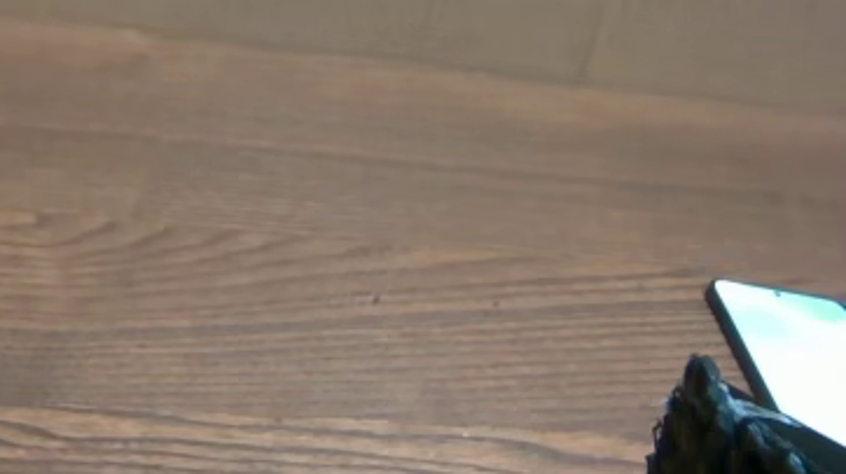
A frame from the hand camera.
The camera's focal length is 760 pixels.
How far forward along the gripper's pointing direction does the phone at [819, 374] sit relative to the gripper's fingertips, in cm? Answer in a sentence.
The axial distance from the jaws to the phone at [819, 374] is 20.6 centimeters.
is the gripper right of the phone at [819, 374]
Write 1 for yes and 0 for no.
0
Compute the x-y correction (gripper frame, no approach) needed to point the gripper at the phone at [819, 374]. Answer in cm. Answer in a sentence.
Aligning the claw with the phone at [819, 374] in the end effector's frame takes 24.2 centimeters right and 18.7 centimeters down.
